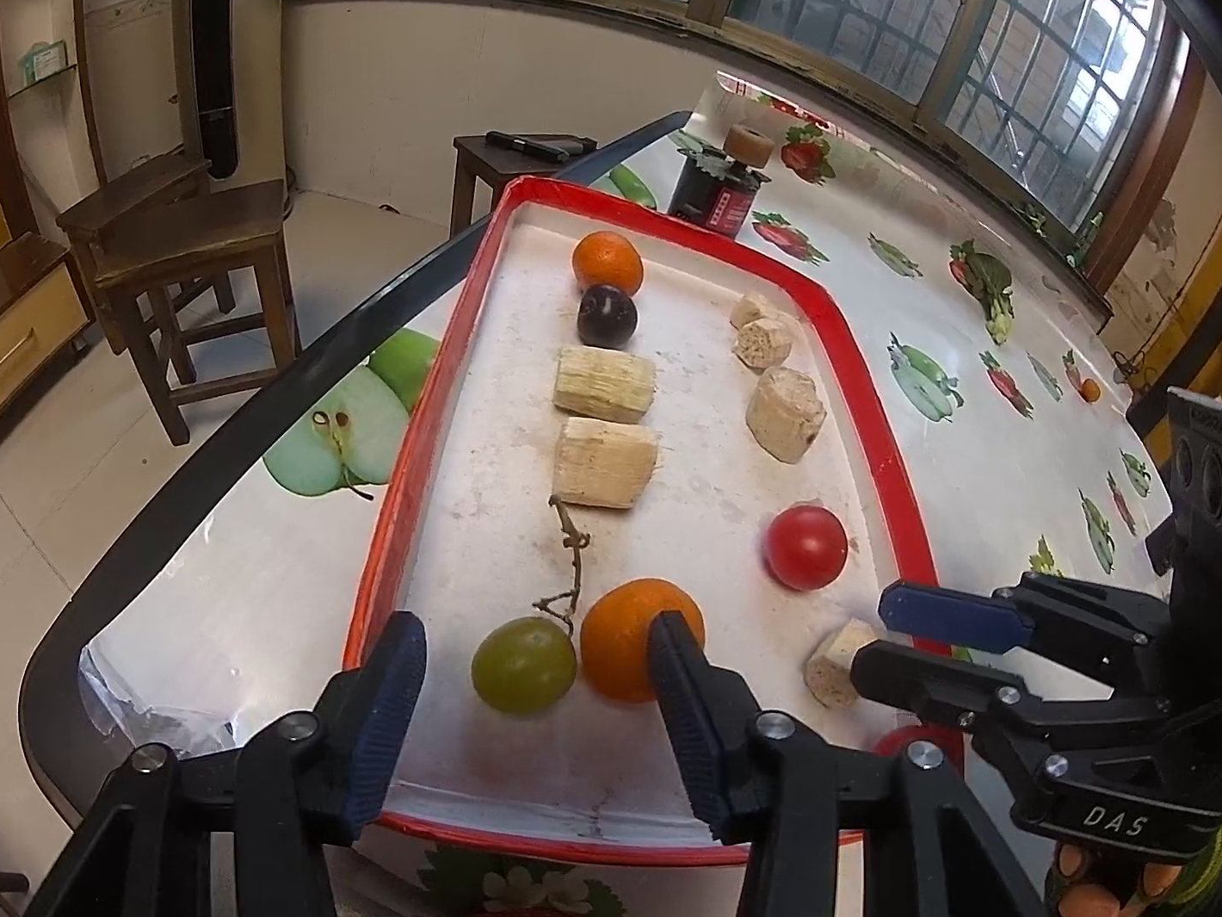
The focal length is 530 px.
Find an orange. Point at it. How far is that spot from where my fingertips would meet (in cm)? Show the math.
Where the fingertips would meet: pixel (534, 625), depth ≈ 13.1 cm
Orange: pixel (636, 638), depth ≈ 13.1 cm
Ahead = object depth - fingertip depth = 13.1 - 13.1 = 0.0 cm
Right of the fingertips ≈ 2.6 cm
Down from the fingertips ≈ 0.4 cm
Total distance = √(ahead² + right² + down²) = √(0.0² + 2.6² + 0.4²) = 2.6 cm
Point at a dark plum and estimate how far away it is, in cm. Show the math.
Location: (607, 315)
Edges: (577, 312), (637, 323)
Size in the image = √((637 - 577)² + (323 - 312)²) = 61 px
Actual size ≈ 2.6 cm
Distance from the camera = focal length · actual size / size in the image = 530 · 2.6 / 61 = 22.6 cm
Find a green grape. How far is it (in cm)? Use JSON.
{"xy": [524, 666], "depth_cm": 12.8}
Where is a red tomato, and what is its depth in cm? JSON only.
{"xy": [805, 545], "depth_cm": 16.9}
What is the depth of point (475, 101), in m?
1.284
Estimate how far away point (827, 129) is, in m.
0.427
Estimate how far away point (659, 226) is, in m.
0.275
